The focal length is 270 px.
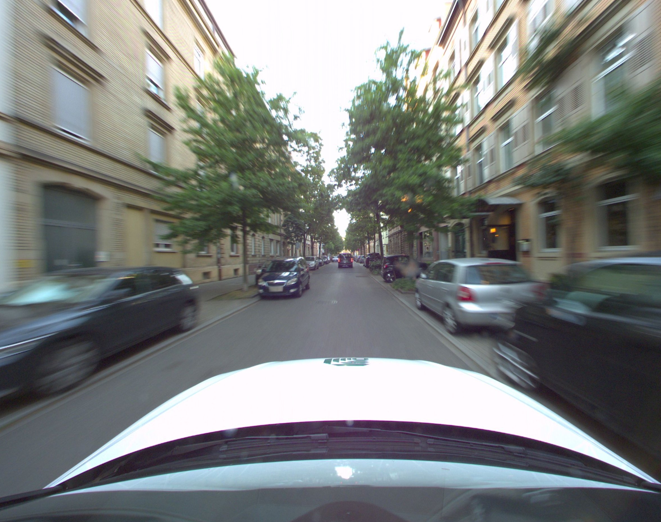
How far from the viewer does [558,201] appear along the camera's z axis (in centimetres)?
810

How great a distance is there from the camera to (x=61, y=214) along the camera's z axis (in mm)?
8617

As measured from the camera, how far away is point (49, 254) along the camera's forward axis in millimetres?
8322

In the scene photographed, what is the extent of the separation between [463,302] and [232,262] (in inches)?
699

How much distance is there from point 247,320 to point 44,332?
4.09m

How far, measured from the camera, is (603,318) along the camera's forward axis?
6.52 ft

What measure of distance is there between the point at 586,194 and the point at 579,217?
63cm

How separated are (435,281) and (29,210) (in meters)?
10.6

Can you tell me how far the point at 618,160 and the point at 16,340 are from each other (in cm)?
982

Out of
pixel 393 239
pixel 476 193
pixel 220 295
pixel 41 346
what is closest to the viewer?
pixel 41 346

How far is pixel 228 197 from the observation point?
28.9 ft

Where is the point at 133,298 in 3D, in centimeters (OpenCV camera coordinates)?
(-316, 60, 458)

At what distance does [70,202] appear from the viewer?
8.99 meters

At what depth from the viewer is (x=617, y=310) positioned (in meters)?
1.98

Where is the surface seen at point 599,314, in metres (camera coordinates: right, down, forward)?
(2.11, 0.41, 2.05)

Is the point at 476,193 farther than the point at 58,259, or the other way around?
the point at 476,193

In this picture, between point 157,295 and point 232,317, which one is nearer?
point 157,295

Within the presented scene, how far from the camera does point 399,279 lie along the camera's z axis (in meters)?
12.8

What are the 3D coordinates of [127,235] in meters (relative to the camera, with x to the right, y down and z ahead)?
(-7.87, -0.99, 11.02)

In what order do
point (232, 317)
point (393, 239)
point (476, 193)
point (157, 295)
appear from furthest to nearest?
point (393, 239)
point (476, 193)
point (232, 317)
point (157, 295)

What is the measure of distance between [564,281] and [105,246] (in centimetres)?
1249

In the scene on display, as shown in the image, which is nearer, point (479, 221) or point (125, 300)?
point (125, 300)

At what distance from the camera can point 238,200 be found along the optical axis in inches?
407
